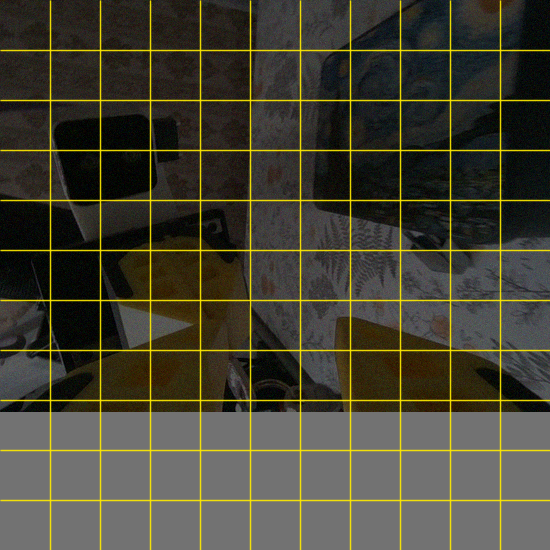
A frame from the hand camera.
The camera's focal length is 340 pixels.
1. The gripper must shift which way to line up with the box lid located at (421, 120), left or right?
right
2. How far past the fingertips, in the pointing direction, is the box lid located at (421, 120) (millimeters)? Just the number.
110
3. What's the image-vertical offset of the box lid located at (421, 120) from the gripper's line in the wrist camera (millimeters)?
up: 38
